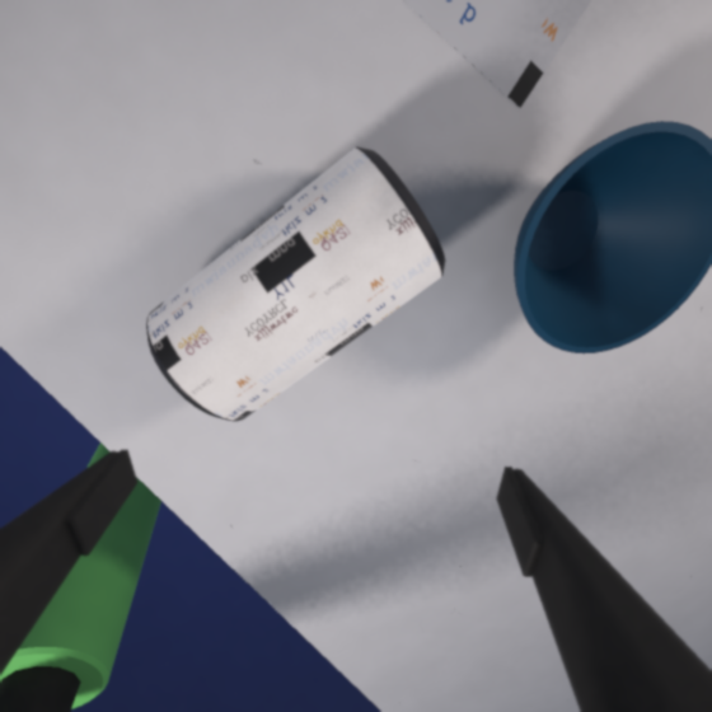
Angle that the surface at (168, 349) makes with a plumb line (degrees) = 50
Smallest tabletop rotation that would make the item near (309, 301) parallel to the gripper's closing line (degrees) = 37
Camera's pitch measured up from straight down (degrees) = 30
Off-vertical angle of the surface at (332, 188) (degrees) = 28
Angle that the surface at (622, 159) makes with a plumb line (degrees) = 32
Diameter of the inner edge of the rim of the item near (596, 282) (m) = 0.098
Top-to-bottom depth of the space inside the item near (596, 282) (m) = 0.046
